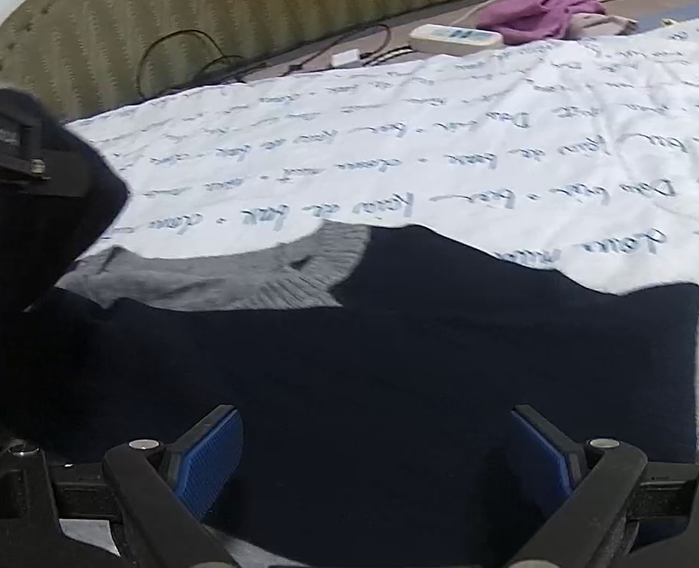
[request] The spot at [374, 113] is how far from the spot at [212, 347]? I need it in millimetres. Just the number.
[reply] 319
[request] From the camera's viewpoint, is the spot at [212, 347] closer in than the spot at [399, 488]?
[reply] no
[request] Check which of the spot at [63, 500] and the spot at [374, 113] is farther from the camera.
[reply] spot at [374, 113]
